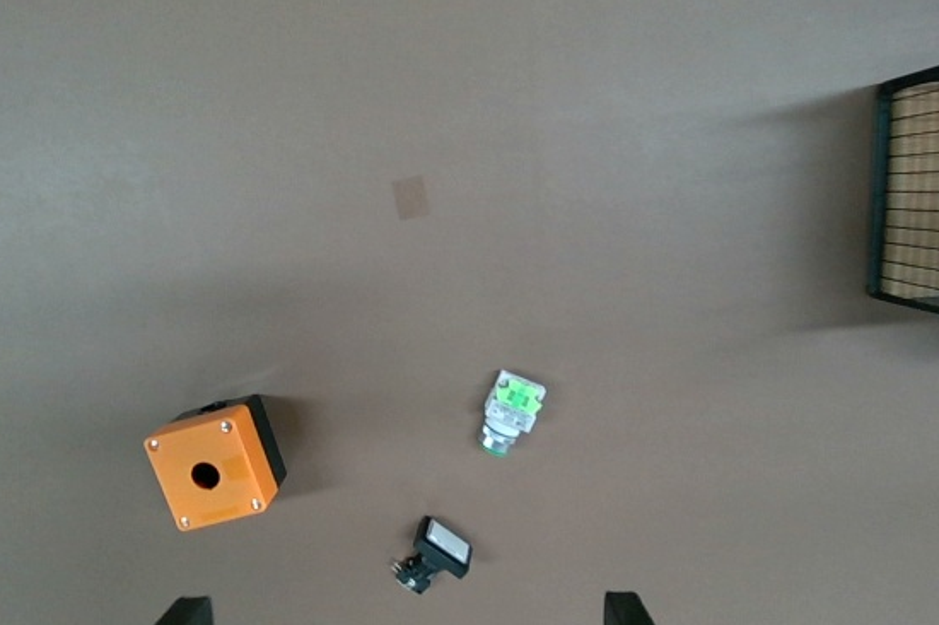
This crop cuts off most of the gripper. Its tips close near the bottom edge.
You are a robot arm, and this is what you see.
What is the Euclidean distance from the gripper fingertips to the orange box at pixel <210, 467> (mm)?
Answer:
Around 380 millimetres
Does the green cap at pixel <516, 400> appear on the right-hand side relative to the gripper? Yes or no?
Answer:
Yes
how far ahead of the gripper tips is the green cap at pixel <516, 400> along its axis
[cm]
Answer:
Around 34.7 centimetres
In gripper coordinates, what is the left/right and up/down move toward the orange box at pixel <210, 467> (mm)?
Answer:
175 millimetres left, 49 millimetres down
